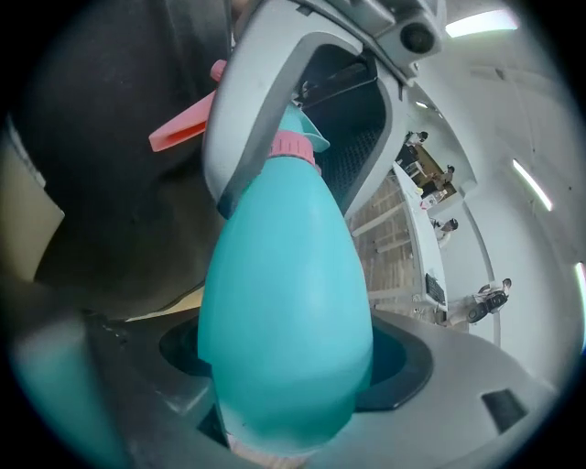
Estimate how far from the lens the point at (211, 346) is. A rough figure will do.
It's roughly 6 centimetres from the lens.
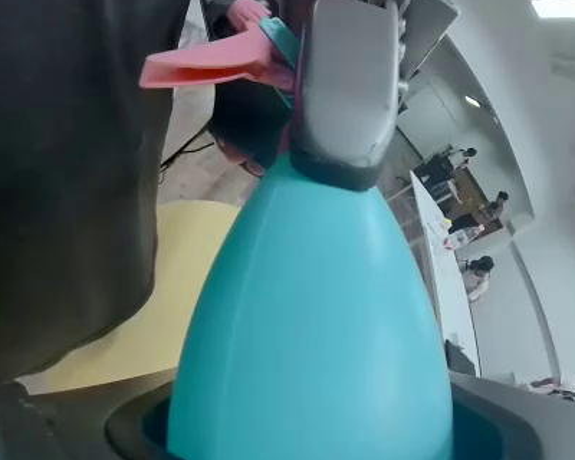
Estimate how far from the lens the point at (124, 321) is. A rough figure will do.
It's roughly 30 centimetres from the lens.
